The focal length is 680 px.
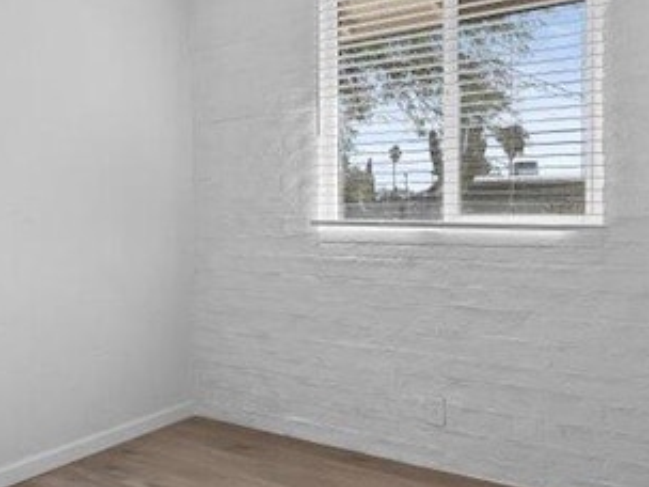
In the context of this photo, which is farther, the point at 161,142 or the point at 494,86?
the point at 161,142

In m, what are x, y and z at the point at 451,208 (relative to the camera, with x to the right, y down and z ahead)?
(0.53, -0.16, 3.02)

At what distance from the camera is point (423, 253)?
10.0ft

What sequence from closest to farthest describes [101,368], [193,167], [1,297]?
[1,297]
[101,368]
[193,167]

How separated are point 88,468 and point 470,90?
2323 mm

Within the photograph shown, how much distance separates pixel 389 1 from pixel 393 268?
1219 mm

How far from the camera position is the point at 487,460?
295 cm

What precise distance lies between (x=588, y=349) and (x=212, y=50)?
2.32 meters

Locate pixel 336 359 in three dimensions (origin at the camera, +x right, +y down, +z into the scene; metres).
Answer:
(0.04, 0.55, 3.29)

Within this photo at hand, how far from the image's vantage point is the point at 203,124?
3.65 metres

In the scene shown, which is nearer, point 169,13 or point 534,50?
point 534,50

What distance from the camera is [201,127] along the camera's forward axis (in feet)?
12.0

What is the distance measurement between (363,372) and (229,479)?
0.78 metres

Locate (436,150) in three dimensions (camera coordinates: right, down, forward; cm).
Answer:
(48, -41, 305)

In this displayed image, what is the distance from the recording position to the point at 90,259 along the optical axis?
10.1 feet

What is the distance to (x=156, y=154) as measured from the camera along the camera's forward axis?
346cm

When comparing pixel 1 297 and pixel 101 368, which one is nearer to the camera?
pixel 1 297

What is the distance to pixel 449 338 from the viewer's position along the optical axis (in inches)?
118

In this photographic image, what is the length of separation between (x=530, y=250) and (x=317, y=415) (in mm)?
1290

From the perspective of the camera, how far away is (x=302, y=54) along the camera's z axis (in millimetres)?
3342

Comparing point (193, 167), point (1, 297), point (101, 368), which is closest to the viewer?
point (1, 297)

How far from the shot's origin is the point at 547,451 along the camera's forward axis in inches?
111

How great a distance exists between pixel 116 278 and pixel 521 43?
2.09 m
